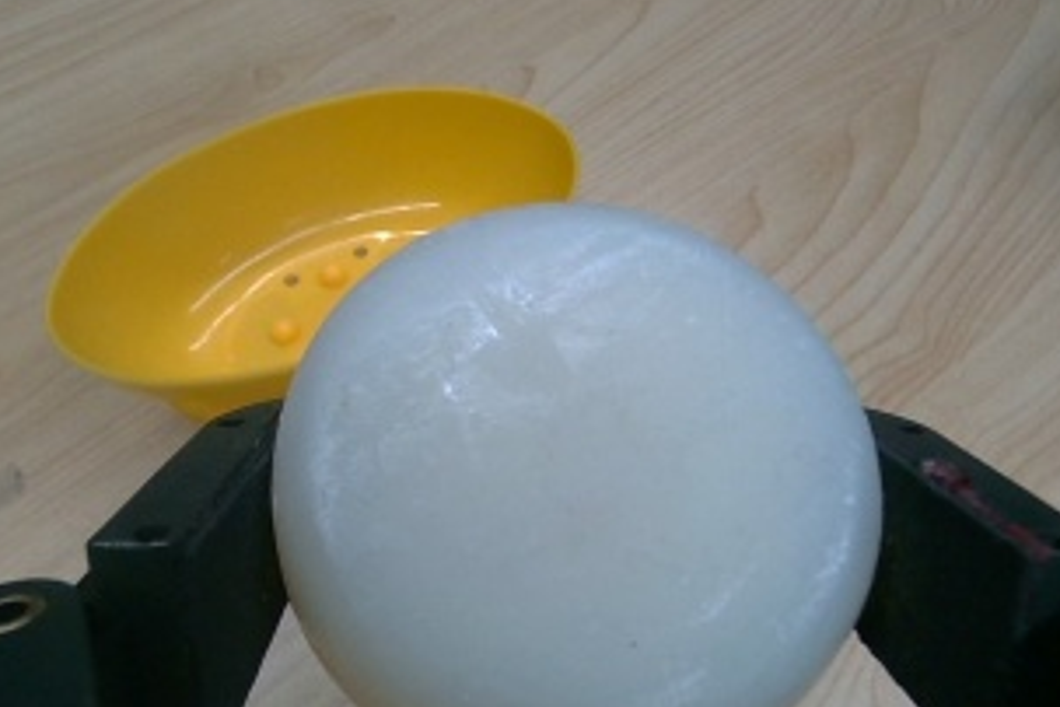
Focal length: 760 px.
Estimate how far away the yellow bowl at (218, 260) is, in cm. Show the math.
True span ≈ 11.7 cm
Edges: (92, 369), (490, 96)
Span in pixels = sqrt((490 - 92)^2 + (369 - 96)^2) = 483 px
Distance = focal length * true span / span in pixels = 760 * 11.7 / 483 = 18.4 cm
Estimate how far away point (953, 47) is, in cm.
29.9
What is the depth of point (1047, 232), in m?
0.252
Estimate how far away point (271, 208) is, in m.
0.201
